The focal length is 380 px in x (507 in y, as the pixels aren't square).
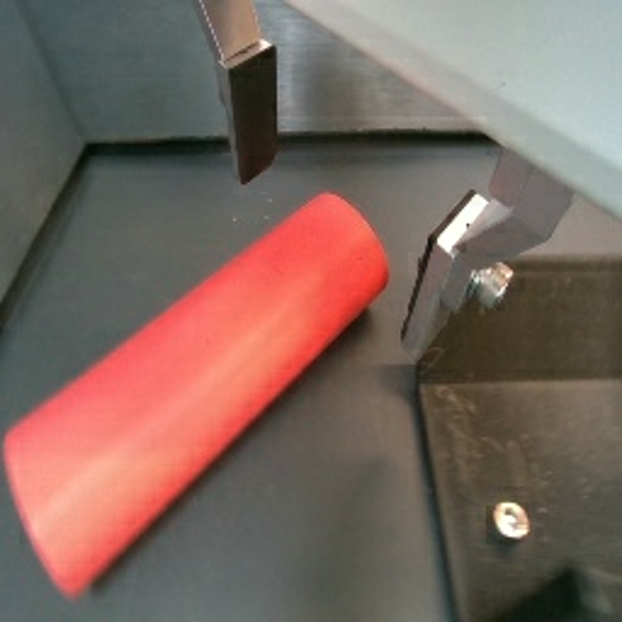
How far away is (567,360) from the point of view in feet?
0.526

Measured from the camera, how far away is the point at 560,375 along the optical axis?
16.1cm

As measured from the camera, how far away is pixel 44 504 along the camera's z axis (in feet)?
0.368

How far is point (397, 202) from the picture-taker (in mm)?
235

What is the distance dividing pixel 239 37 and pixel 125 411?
0.111 metres

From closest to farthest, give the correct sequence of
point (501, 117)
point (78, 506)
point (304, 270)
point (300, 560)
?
1. point (501, 117)
2. point (78, 506)
3. point (300, 560)
4. point (304, 270)

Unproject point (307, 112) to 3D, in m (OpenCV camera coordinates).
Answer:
(0.002, -0.103, 0.259)

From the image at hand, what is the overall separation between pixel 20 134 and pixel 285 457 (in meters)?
0.220

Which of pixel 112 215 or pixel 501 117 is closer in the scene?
pixel 501 117

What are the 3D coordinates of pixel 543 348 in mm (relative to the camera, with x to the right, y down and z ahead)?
(101, 11, 160)

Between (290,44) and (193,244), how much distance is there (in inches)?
4.90

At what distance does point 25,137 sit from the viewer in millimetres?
232

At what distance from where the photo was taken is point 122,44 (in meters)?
0.258

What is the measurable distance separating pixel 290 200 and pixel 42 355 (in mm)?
148

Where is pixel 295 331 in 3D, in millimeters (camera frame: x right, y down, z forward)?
(-3, 5, 151)

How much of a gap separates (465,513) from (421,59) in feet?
0.387

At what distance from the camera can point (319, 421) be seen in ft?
0.536

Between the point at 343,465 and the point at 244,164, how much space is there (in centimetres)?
10.6

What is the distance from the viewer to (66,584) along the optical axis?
115mm

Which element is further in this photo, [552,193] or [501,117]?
[552,193]

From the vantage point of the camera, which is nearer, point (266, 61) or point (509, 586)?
point (509, 586)

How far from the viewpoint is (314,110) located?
25.8 cm

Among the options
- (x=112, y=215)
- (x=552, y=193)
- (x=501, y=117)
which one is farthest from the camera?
(x=112, y=215)
